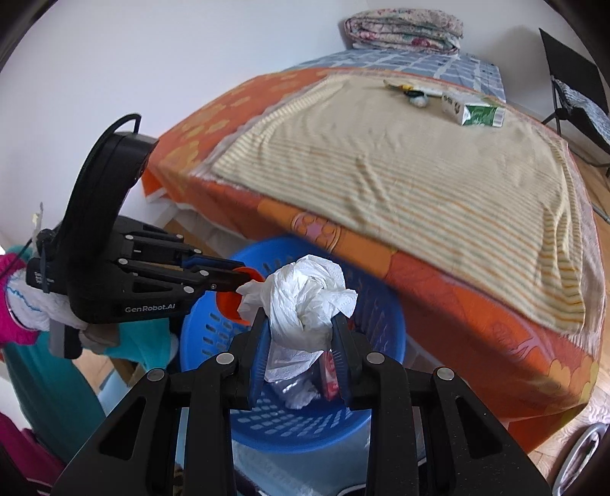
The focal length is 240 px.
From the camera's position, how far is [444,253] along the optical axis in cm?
17.5

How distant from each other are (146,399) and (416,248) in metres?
0.205

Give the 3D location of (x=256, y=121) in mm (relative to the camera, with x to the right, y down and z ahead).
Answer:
(-85, -253, 396)

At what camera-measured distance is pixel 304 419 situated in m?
0.296

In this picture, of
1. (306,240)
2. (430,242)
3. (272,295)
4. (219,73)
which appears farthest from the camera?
(219,73)

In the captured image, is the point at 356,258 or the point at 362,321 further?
the point at 362,321

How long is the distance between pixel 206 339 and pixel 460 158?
403 mm

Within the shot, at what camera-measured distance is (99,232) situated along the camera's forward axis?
9.0cm

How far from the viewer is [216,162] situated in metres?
0.328

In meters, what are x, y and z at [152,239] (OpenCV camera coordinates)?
(-0.122, -0.011, 0.166)

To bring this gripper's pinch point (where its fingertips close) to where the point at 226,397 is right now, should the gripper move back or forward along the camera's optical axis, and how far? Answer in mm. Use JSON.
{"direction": "back", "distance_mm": 66}

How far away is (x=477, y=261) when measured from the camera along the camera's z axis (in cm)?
16.1

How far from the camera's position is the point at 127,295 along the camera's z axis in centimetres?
10.2

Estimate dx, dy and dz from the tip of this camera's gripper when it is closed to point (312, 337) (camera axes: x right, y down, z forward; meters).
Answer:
(0.005, 0.003, -0.024)

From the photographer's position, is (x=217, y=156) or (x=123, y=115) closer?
(x=217, y=156)

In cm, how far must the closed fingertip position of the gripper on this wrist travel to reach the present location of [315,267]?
3.0

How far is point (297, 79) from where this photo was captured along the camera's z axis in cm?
59.6

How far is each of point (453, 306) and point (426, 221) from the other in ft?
0.274

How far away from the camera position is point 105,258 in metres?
0.111

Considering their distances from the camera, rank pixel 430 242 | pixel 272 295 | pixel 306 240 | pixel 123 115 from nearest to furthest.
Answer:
pixel 272 295, pixel 430 242, pixel 306 240, pixel 123 115

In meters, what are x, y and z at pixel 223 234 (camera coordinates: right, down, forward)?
(-0.243, -0.062, 0.720)

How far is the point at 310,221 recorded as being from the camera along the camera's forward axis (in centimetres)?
23.1

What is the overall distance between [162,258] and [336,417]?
0.267 meters

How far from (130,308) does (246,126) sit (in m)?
0.403

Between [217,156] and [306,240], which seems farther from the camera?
[217,156]

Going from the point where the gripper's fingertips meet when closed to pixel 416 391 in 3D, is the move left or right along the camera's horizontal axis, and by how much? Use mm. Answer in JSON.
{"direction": "right", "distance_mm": 37}

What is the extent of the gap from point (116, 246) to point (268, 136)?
0.938 feet
